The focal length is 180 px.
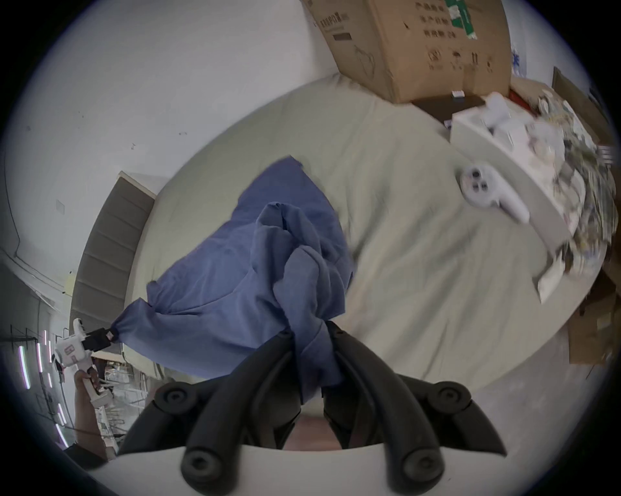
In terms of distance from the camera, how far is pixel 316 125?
43.0 cm

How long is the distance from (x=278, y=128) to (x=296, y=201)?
38.0 centimetres

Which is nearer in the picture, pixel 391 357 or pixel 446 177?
pixel 391 357

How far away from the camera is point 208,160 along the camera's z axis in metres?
0.695

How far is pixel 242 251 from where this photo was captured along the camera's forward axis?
32.4 centimetres

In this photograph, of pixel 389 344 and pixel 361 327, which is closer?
pixel 389 344

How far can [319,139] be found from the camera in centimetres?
39.3

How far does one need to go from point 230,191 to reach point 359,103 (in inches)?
17.57

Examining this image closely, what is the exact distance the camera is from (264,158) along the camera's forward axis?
0.454 m

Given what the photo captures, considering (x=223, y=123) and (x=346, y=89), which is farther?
(x=223, y=123)

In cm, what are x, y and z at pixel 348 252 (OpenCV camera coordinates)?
(5.3, 0.5, 24.7)

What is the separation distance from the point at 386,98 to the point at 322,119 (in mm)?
203

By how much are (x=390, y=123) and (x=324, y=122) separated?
7.13 inches

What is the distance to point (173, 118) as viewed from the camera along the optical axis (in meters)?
0.668

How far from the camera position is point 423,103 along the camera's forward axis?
1.061 feet

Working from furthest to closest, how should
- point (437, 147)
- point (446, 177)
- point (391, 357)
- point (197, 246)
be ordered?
point (197, 246), point (437, 147), point (446, 177), point (391, 357)

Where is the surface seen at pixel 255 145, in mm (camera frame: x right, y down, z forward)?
(-178, -334, 521)

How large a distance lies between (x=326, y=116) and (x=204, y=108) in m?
0.772

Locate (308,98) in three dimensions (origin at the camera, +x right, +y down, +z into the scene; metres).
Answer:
(-0.006, -0.583, 0.560)

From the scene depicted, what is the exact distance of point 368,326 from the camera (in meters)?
0.202

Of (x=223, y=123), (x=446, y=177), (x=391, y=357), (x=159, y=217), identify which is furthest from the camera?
(x=223, y=123)

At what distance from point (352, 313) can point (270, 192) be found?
0.272 metres

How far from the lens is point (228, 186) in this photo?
472 mm
